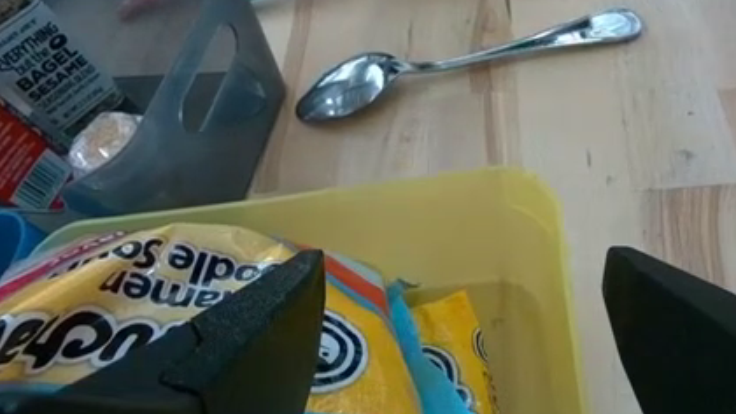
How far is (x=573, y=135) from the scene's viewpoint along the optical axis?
244 millimetres

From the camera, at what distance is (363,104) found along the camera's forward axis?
284mm

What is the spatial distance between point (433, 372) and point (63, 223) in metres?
0.161

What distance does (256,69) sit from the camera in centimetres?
29.1

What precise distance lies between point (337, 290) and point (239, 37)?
170 millimetres

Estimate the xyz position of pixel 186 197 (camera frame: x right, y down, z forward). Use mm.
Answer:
(-75, -4, 243)

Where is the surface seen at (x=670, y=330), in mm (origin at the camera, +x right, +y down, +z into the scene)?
(45, 18, 82)

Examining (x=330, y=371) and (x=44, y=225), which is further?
(x=44, y=225)

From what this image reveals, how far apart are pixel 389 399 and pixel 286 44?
0.258 metres

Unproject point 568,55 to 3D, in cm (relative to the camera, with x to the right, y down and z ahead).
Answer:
(9.9, -7.5, 26.8)

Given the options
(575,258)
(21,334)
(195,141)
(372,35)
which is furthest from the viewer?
(372,35)

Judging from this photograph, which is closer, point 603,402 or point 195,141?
point 603,402

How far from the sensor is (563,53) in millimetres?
270

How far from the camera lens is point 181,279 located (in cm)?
14.5

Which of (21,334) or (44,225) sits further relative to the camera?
(44,225)

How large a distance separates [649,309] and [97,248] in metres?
0.127

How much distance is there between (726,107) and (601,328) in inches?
4.47

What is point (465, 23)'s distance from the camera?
11.86 inches

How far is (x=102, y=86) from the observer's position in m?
0.300

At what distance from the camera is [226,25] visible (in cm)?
26.5

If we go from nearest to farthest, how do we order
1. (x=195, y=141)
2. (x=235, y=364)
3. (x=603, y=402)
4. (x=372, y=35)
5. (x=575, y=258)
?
(x=235, y=364), (x=603, y=402), (x=575, y=258), (x=195, y=141), (x=372, y=35)

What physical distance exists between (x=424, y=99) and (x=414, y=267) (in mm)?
102

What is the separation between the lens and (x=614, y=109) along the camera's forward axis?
0.800 ft
